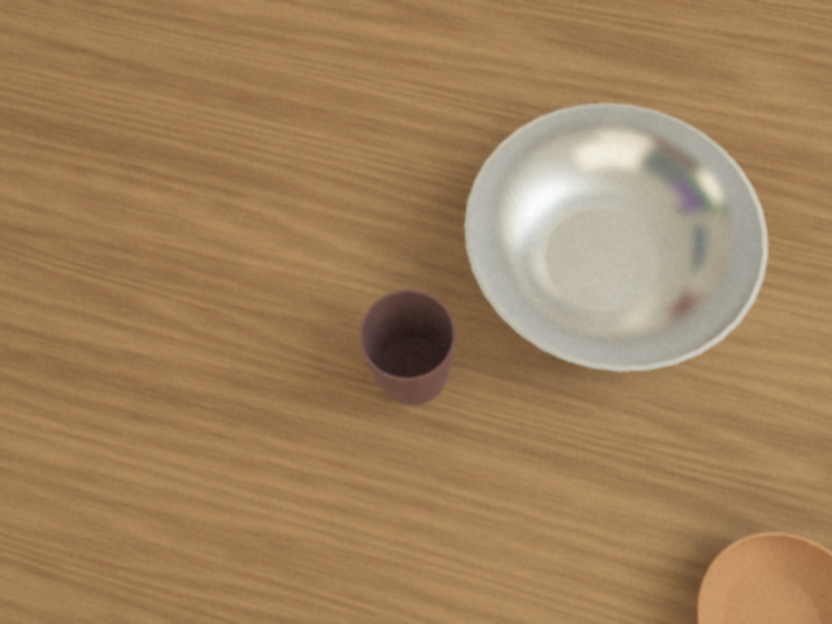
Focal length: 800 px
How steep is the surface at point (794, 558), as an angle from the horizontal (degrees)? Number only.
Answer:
43
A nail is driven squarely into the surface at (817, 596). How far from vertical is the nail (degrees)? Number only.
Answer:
30
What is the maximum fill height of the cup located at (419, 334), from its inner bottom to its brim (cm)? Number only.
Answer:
6.9
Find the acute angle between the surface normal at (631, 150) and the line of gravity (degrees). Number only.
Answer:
48
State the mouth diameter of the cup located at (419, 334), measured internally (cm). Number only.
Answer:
5.4
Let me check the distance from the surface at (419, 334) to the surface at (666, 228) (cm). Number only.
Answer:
19.2
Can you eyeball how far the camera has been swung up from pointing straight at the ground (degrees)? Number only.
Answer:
22
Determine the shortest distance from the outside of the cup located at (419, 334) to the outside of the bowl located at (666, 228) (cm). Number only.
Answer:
3.0
